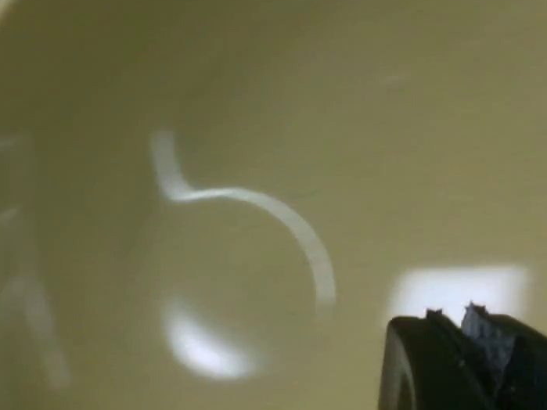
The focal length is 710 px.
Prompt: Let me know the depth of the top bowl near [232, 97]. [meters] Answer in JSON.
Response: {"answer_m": 0.258}

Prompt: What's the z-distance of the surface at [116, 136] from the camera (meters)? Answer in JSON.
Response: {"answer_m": 0.237}

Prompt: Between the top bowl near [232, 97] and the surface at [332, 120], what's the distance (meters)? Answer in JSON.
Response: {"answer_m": 0.040}

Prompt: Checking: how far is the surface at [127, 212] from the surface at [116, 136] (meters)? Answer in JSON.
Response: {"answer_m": 0.029}

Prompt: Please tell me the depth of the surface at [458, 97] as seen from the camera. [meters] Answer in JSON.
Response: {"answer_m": 0.264}

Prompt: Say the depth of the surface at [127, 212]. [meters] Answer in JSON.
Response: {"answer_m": 0.249}

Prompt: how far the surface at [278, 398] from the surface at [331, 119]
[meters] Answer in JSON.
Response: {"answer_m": 0.105}

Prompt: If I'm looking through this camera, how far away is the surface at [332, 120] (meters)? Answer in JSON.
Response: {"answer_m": 0.271}

